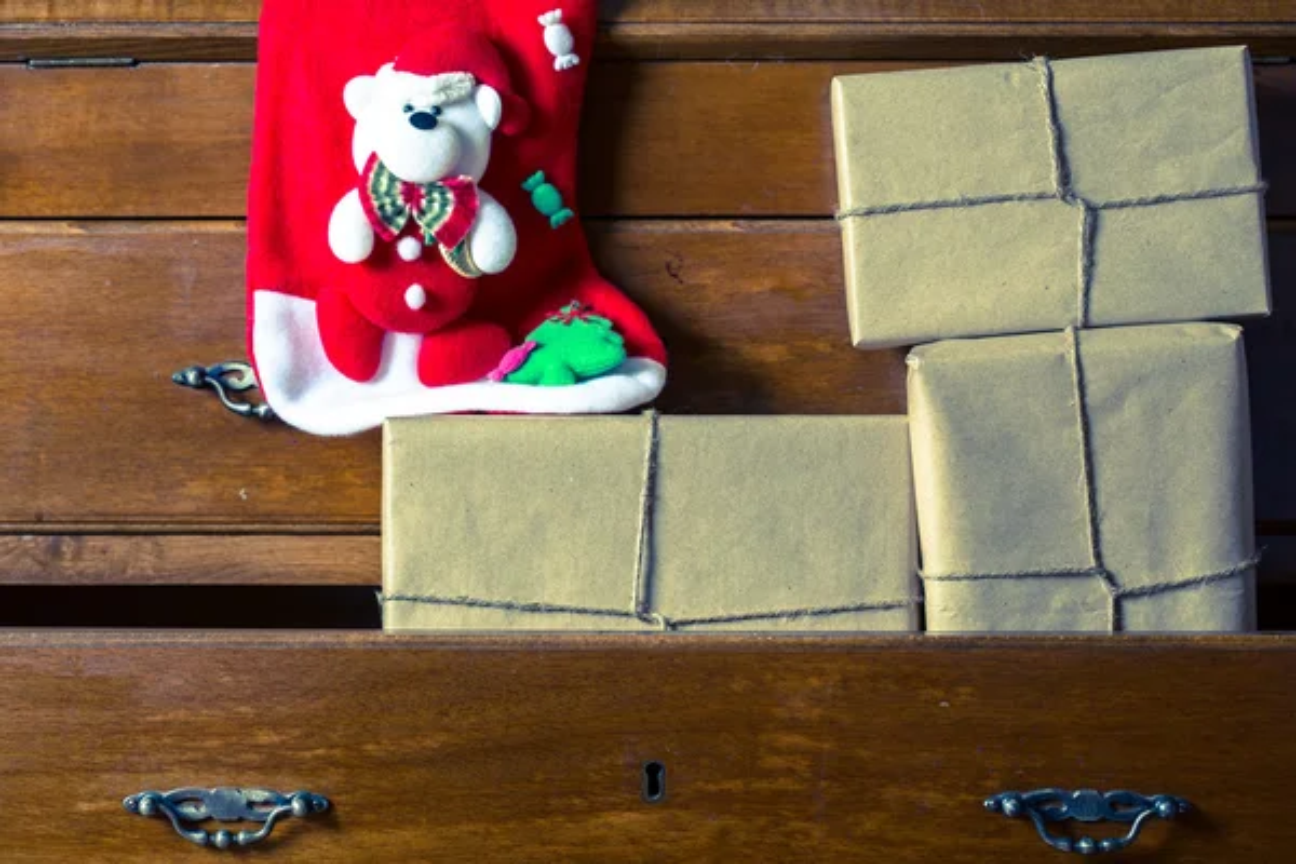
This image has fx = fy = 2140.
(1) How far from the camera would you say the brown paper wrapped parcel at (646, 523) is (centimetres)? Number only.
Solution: 106.1
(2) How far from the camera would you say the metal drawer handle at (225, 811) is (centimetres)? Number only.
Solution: 97.6
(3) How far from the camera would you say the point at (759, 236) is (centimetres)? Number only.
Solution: 113.7
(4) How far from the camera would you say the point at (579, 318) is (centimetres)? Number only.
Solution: 110.1
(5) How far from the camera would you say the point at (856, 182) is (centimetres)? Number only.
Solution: 107.7
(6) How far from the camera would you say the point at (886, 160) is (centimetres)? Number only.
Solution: 107.9
